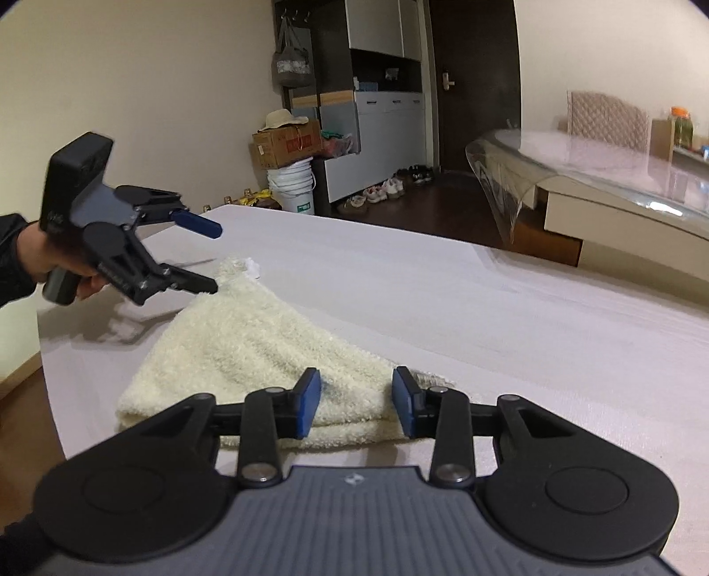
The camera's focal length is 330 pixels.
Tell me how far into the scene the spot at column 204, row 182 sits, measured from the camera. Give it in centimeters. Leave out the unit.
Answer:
179.4
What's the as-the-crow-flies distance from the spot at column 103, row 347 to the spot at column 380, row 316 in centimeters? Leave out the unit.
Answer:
23.4
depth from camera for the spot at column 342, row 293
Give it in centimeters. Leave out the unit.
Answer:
25.9
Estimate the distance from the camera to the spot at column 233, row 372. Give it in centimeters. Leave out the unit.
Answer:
17.7
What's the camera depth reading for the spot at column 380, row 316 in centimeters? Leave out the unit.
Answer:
22.8
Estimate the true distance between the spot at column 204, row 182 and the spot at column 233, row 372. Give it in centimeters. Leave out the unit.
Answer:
198.8
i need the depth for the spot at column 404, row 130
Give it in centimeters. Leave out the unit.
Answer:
277.8
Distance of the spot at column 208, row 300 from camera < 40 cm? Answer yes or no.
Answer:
Yes.
